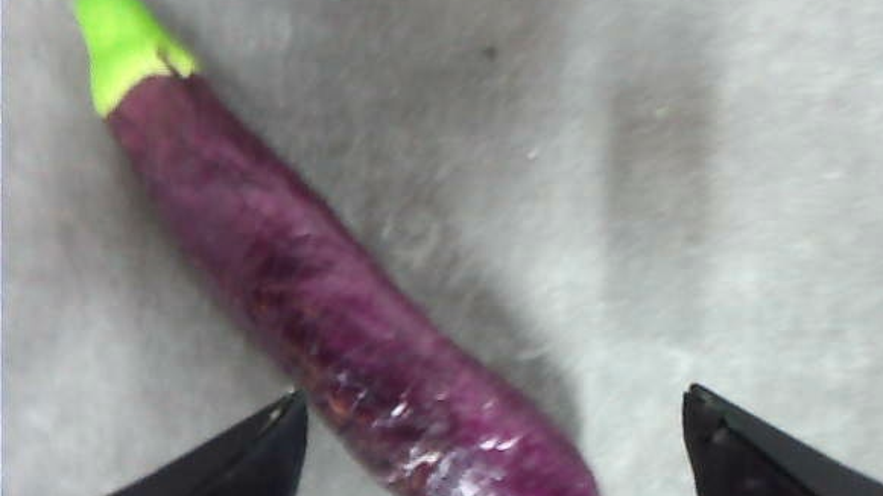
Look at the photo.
the eggplant from fingertips, gripper axes ... left 33 millimetres; up 10 millimetres; forward 21 millimetres
